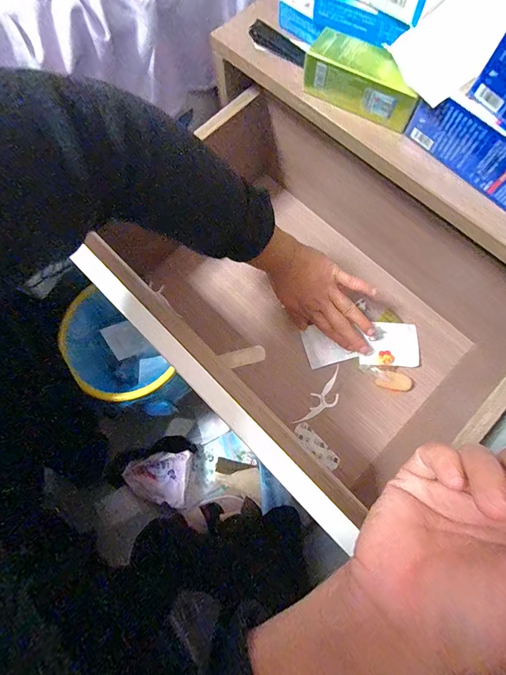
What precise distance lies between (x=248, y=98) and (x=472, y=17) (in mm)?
232

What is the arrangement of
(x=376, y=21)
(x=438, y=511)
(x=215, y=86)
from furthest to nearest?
(x=215, y=86)
(x=376, y=21)
(x=438, y=511)

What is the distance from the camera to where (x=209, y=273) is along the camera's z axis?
1.673ft

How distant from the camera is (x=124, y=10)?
326 millimetres

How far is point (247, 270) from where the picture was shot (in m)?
0.503

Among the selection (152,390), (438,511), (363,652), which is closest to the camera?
(363,652)

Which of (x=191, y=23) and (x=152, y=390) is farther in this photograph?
(x=152, y=390)

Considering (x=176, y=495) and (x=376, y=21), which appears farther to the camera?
(x=176, y=495)

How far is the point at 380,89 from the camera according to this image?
0.295 m

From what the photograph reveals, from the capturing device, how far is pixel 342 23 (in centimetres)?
31.2

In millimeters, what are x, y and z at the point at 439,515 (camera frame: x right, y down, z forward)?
(100, 95, 184)

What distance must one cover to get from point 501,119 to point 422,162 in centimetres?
7.0

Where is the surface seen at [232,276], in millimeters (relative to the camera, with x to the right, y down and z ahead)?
(-32, -92, 508)

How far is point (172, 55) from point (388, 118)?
0.257 metres

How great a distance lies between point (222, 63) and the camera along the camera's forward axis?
383mm

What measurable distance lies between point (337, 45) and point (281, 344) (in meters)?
0.334

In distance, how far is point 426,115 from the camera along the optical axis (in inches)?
11.40

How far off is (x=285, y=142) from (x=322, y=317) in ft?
0.811

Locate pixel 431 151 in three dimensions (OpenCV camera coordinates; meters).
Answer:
(0.164, -0.171, 0.307)

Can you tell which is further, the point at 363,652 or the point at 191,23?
the point at 191,23

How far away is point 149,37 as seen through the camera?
345 mm

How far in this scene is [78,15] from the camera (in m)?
0.302

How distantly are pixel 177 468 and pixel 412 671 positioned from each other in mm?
580
